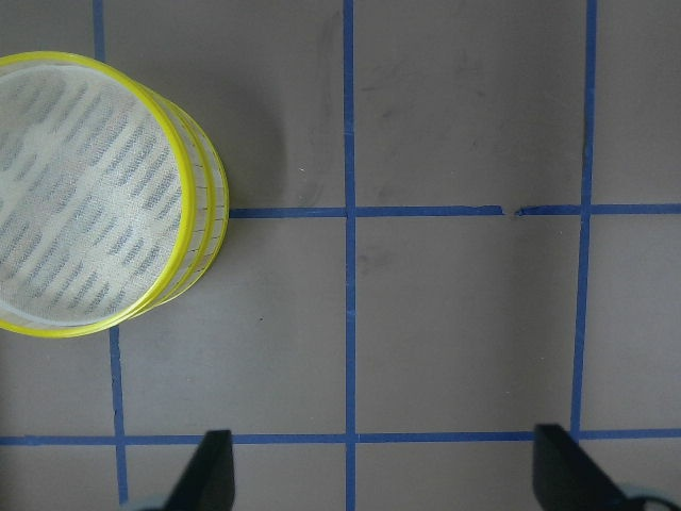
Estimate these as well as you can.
**Question:** Tell me which of pixel [350, 305] and pixel [90, 296] is more distant from the lens.
**Answer:** Pixel [350, 305].

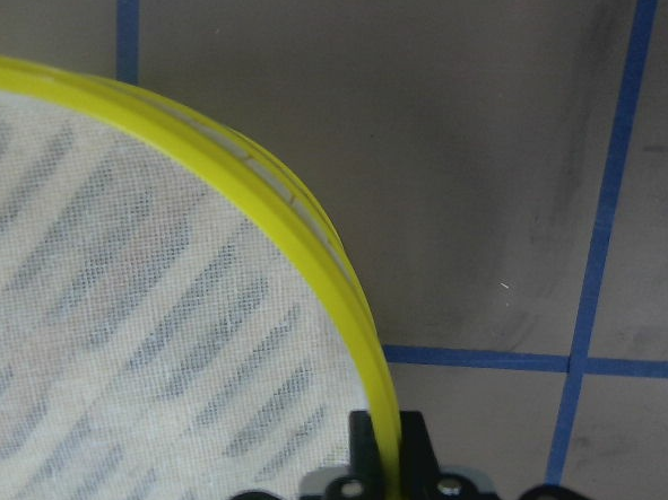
**Question:** Tell me which of pixel [401, 316] and pixel [286, 409] is more distant from the lens.
**Answer:** Pixel [401, 316].

